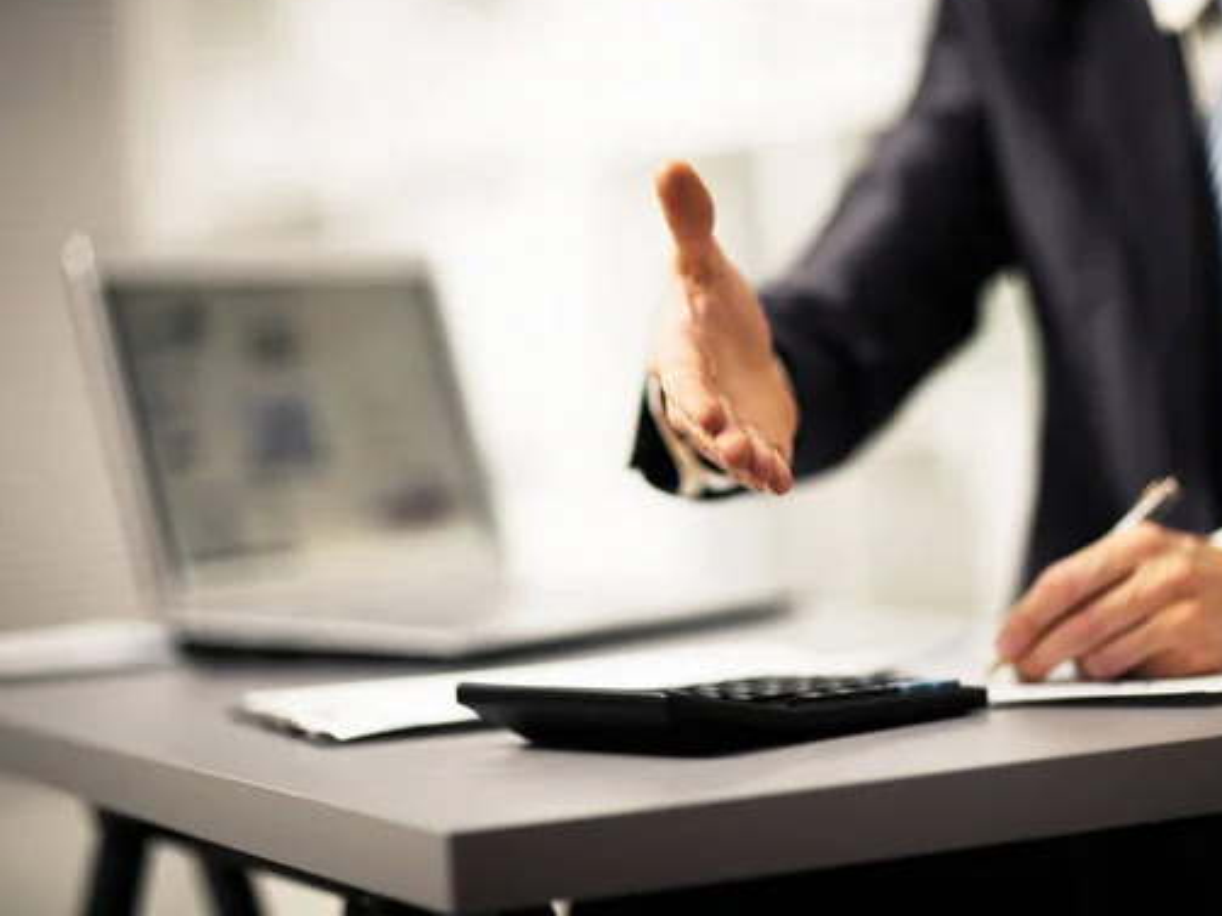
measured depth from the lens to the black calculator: 3.6 feet
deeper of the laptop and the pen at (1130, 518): the laptop
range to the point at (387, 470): 6.0 feet
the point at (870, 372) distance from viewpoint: 5.4 feet
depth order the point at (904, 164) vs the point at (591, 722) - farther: the point at (904, 164)
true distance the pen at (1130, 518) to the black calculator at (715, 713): 0.9 feet
